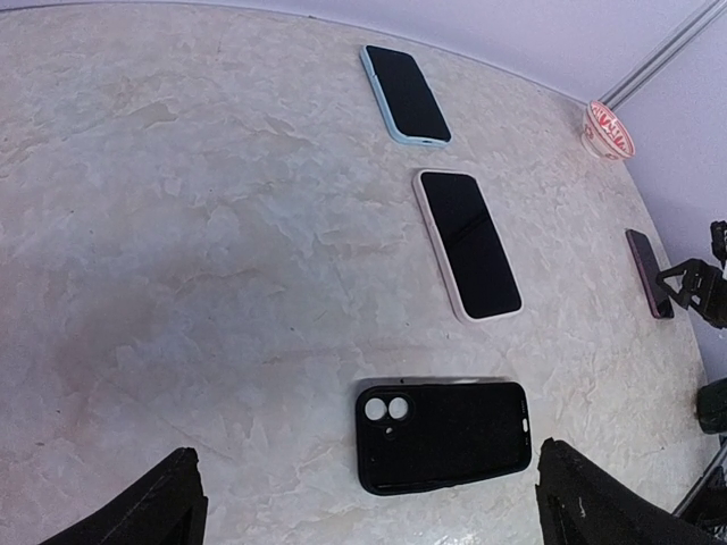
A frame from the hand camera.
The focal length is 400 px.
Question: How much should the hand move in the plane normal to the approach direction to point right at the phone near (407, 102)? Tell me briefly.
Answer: It's 0.05 m to the right and 0.07 m up.

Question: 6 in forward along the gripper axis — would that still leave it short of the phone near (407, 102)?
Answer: Yes

